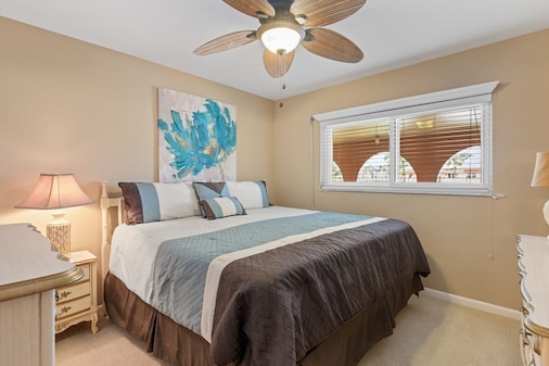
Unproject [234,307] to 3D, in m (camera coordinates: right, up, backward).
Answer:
(-0.17, -0.55, -1.25)

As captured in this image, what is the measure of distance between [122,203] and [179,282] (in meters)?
1.35

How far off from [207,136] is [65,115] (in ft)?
4.40

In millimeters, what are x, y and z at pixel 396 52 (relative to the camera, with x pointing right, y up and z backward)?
(1192, 1270, -2559)

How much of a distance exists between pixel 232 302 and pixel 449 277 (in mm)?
2402

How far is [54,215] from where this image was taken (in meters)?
2.27

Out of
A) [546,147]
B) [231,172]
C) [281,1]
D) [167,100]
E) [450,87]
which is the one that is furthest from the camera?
[231,172]

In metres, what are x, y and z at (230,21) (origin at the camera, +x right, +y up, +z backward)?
(-0.33, 1.25, -2.10)

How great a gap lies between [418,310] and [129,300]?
2482 mm

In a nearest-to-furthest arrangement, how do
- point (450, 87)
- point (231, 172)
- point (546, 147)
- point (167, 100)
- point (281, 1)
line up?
point (281, 1) < point (546, 147) < point (450, 87) < point (167, 100) < point (231, 172)

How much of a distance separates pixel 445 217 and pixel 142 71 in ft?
11.1

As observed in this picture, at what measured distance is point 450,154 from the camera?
8.66 feet

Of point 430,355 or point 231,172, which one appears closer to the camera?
point 430,355

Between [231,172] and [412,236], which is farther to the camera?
[231,172]

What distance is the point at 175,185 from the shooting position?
9.33 ft

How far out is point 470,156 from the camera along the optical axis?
2521 mm

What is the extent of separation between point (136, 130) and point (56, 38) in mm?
921

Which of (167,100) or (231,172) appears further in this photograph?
(231,172)

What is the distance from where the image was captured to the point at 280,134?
4181mm

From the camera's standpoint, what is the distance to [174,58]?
2.82 meters

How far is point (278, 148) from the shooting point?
4.22m

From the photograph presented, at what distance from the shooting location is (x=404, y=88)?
286cm

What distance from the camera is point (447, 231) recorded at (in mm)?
2628
